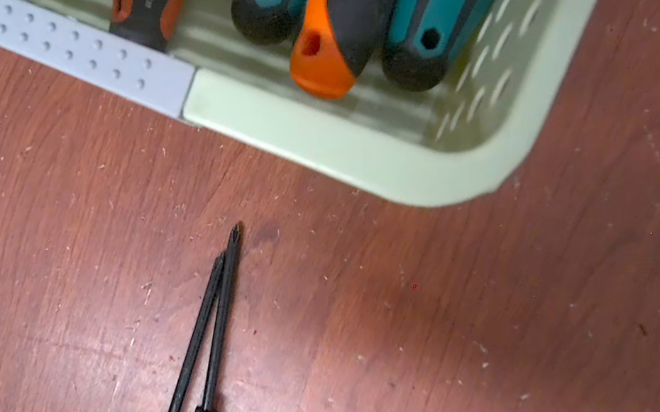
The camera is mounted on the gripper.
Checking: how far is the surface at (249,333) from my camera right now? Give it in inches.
7.0 in.
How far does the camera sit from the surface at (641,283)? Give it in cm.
17.5 cm.
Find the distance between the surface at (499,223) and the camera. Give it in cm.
17.7 cm.
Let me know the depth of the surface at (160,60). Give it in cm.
10.7 cm.
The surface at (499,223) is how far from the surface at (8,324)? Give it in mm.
196 mm.
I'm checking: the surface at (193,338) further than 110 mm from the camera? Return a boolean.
True
